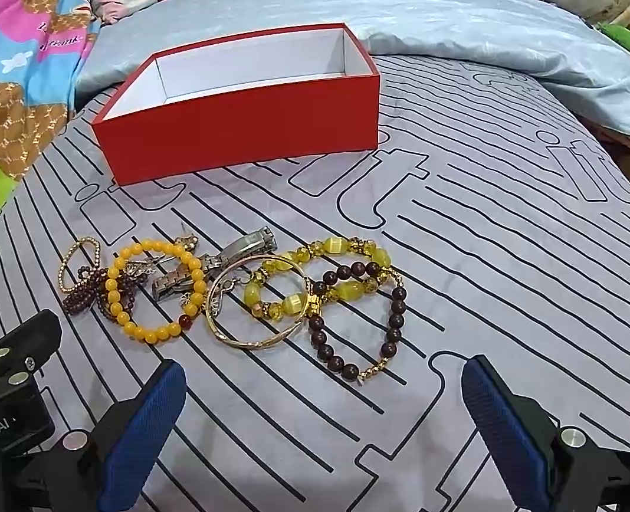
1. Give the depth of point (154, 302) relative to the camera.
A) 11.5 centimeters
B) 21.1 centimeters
B
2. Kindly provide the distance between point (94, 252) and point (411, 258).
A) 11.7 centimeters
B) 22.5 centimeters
B
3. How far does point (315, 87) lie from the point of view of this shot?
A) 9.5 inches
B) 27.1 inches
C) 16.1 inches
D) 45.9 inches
A
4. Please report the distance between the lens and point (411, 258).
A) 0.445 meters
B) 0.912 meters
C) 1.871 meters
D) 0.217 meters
D
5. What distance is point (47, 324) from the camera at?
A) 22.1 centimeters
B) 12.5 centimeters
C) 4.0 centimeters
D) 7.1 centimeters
B
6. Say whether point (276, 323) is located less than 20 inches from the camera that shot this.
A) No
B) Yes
B
